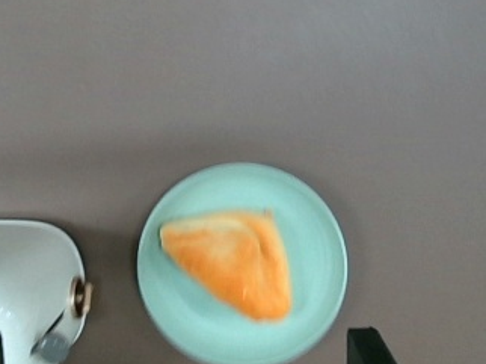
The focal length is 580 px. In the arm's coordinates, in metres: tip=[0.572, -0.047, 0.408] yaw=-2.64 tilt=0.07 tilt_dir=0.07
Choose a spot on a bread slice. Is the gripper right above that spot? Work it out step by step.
Bread slice: at (230, 249)
Where the gripper would land: (238, 139)
Gap right in the image ~ -0.008 m
Gap up in the image ~ -0.095 m
Image right, in the arm's axes = (cos(yaw), sin(yaw)) = (cos(-2.64), sin(-2.64)) = (-0.877, -0.481)
Image up, in the arm's axes = (-sin(yaw), cos(yaw)) = (0.481, -0.877)
Move = gap right * image right + gap up * image up = -0.008 * (-0.877, -0.481) + (-0.095) * (0.481, -0.877) = (-0.039, 0.087) m
Target = tip + move = (0.572, -0.047) + (-0.039, 0.087) = (0.533, 0.040) m
Distance to move = sqrt((-0.039)**2 + 0.087**2) = 0.095 m
Lined up (within 0.02 m)? 0.095 >= 0.02, so no
